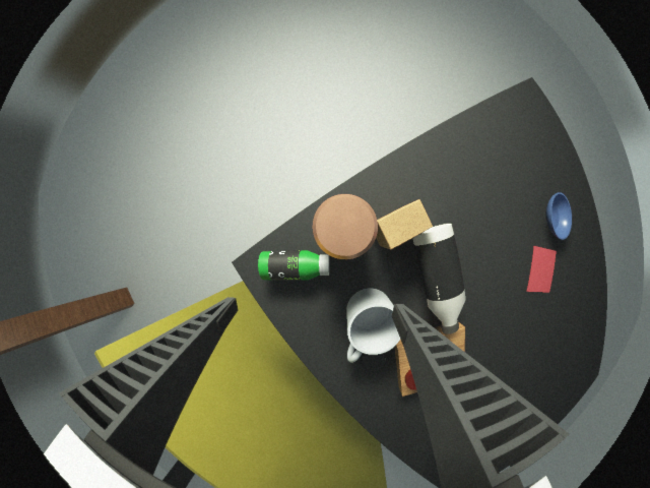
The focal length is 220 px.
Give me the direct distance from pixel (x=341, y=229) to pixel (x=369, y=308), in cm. 17.6
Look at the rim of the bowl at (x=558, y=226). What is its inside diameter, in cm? 9.4
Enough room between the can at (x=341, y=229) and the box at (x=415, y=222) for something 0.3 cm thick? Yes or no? yes
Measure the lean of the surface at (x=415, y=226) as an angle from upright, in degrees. 90
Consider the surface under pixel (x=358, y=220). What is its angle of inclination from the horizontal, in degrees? 0
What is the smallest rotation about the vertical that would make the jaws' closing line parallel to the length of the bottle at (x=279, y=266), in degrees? 3
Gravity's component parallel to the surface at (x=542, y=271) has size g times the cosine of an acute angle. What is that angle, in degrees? 90
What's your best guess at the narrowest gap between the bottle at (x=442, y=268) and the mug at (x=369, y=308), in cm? 5.4
